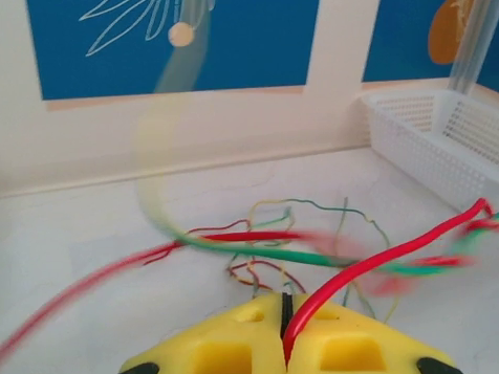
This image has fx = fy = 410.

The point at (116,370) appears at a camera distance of 0.388 m.
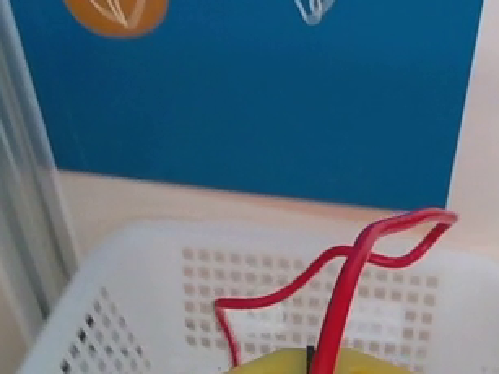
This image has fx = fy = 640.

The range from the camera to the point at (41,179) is 0.425 m.
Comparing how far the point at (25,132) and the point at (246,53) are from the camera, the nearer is the point at (246,53).
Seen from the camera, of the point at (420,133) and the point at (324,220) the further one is the point at (324,220).
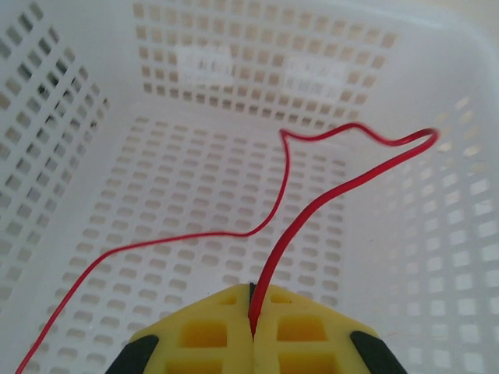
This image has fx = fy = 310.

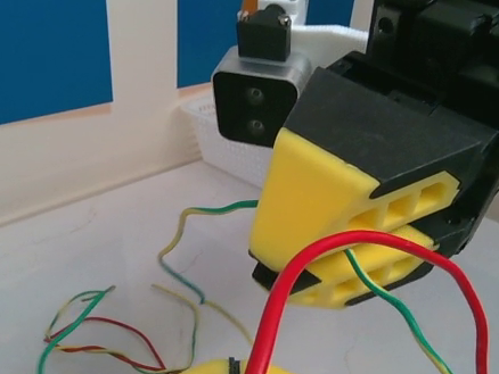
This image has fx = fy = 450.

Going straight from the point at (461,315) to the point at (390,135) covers 0.451 m.
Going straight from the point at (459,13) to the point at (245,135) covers 0.101 m.
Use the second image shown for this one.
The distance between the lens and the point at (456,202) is 0.368 m.
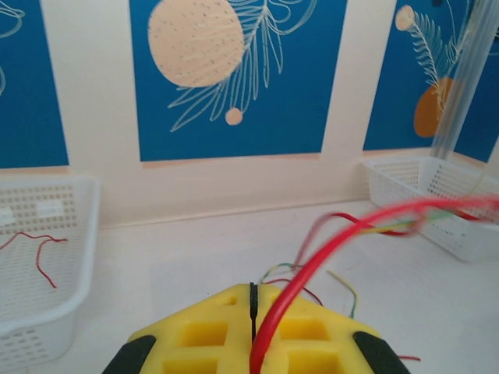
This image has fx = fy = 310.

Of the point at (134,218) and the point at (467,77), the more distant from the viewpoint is the point at (467,77).
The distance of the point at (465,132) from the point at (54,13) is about 0.955 m.
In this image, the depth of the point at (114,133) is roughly 0.562 m.
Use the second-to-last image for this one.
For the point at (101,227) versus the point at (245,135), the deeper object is the point at (101,227).
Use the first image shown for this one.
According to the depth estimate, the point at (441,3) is 0.746 m from the camera.
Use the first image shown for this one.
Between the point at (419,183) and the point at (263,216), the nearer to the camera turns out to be the point at (263,216).
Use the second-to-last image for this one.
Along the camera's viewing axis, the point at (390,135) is 0.132 m out.
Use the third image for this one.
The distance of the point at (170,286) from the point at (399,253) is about 0.136 m.
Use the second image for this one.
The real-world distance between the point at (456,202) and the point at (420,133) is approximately 0.053 m.
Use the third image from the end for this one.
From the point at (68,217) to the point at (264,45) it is 0.166 m.
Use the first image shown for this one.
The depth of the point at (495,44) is 0.793 m.
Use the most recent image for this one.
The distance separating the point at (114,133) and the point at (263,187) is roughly 0.343 m.
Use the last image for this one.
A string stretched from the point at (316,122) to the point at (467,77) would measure 0.436 m.
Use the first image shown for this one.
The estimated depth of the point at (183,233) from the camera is 0.555 m.
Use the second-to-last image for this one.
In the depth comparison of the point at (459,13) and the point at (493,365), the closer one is the point at (459,13).
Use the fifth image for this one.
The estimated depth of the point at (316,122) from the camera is 0.703 m.
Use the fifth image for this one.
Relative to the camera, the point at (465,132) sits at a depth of 0.819 m.
